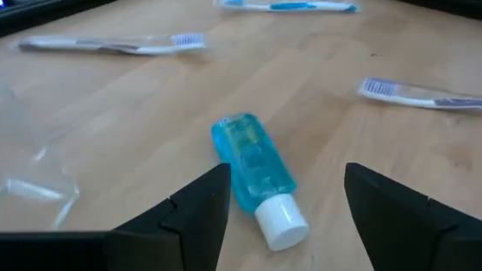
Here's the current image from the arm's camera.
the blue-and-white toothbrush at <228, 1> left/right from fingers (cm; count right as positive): -5.3
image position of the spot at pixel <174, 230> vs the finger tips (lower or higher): lower
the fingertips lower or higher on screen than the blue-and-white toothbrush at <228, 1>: lower
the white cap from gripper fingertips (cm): 3.9
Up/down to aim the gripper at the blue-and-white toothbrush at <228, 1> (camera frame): up
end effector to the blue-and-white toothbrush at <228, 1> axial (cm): 30.0
